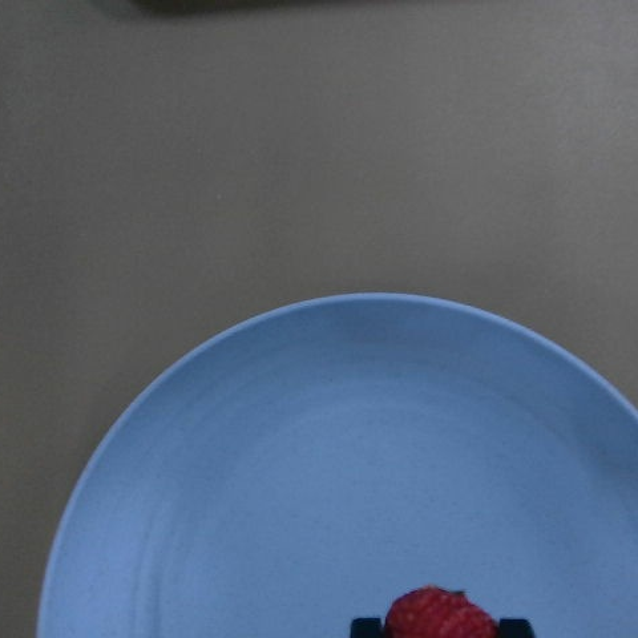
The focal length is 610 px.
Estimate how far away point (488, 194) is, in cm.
24.8
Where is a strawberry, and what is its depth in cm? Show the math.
Pixel: (428, 612)
Edge pixels: (388, 611), (484, 611)
Span in the image = 484 - 388 = 96 px
Physical span ≈ 2.2 cm
Distance from the camera = focal length * physical span / span in the image = 610 * 2.2 / 96 = 14.0 cm
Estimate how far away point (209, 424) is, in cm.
22.8
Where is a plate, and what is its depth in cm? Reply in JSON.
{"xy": [351, 451], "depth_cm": 23.1}
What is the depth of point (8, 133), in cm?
27.5
